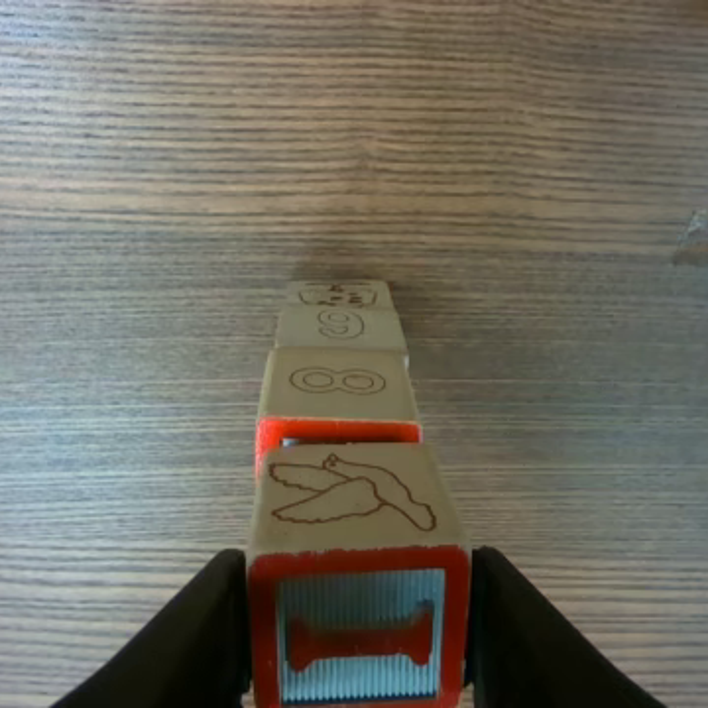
[request] The distance from the gripper fingertips to the brown sketch at pixel (354, 488) is what, in cm? Format: JSON
[reply] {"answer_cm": 1.4}
[request] Measure the gap from the fingertips to the narrow pale wooden-cube tower at pixel (358, 553). Give it in cm. Format: JSON
[reply] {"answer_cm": 1.4}
